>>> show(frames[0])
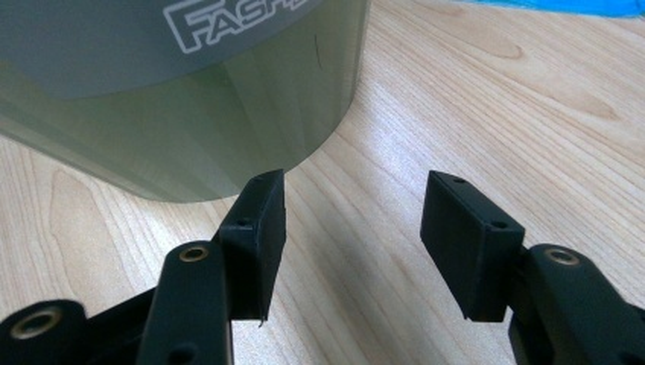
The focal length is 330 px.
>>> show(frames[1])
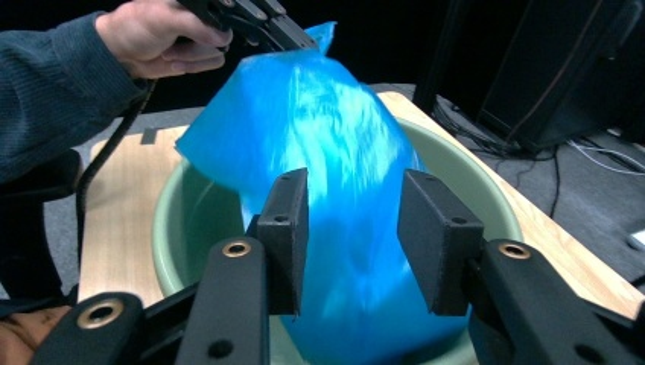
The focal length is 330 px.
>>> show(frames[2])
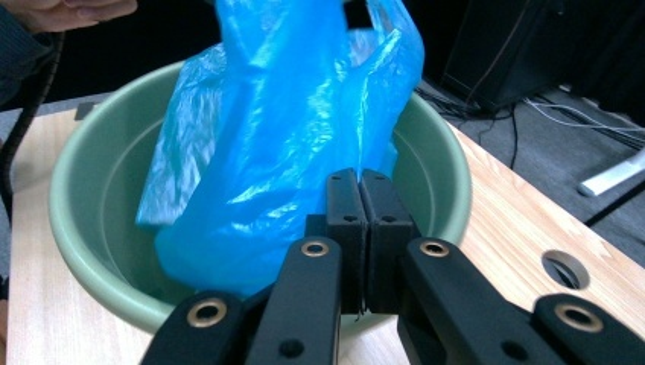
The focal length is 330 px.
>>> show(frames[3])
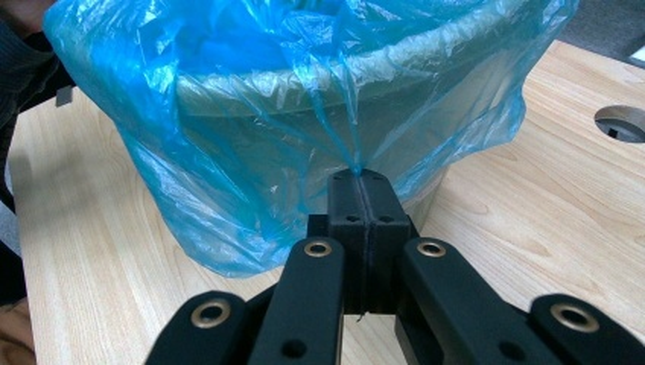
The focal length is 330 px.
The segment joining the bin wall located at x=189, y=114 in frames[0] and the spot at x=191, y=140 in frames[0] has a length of 1.3 cm.
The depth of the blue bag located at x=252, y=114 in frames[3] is 8.9 cm.
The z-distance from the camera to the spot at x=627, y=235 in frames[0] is 12.8 cm.
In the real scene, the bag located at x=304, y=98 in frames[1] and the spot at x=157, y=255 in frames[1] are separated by 11.5 cm, point to point.
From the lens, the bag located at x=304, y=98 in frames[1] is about 19.1 cm away.
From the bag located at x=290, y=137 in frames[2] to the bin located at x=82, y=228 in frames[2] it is 9.9 cm.
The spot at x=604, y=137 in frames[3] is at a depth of 29.9 cm.
